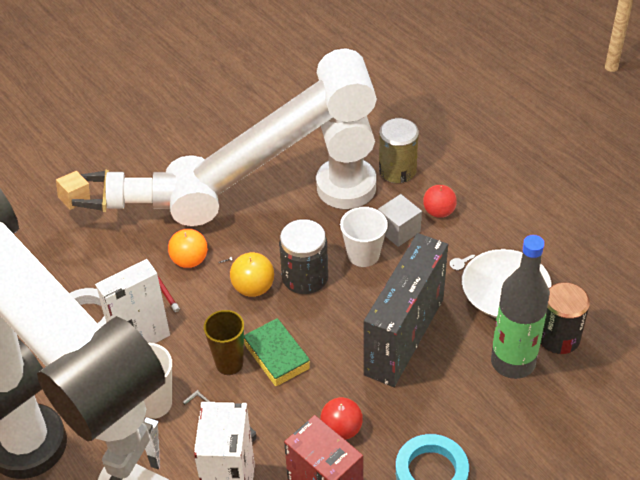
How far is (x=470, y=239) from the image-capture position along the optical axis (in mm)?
2075

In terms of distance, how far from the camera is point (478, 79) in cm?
237.6

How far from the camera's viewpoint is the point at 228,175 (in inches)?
79.07

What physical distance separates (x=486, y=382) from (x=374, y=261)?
318mm

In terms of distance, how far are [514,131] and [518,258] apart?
36.9cm

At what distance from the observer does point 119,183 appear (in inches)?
79.15

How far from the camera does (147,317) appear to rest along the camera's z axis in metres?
1.88

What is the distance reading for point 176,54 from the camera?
2.46 metres

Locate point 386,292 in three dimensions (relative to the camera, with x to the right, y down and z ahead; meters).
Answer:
(0.108, 0.085, 1.802)

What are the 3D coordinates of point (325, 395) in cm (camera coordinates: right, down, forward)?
(0.9, 25.9, 185.3)

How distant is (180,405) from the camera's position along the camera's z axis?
1848mm

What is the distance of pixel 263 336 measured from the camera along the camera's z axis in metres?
1.90

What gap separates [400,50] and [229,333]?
874 millimetres

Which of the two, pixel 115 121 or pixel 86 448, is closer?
pixel 86 448

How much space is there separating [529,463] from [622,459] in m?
0.15

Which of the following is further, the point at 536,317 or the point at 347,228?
the point at 347,228

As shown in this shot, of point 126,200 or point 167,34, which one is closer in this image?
point 126,200
